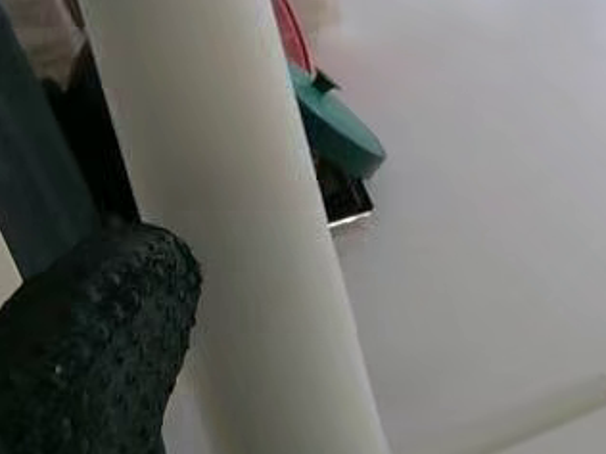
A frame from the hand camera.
### In this picture, how far from the camera is the surface at x=14, y=374? In mm, please.
around 70 mm

### Does the surface at x=85, y=403 appear closer to the camera than the surface at x=183, y=315 in this picture?
yes

### Is the surface at x=18, y=414 more than 90 mm from where the picture was taken?
no

### In this picture, how far from the camera is the surface at x=22, y=364? In mm, please.
around 71 mm

### In this image, is the surface at x=119, y=274 over 200 mm away from the camera?
no

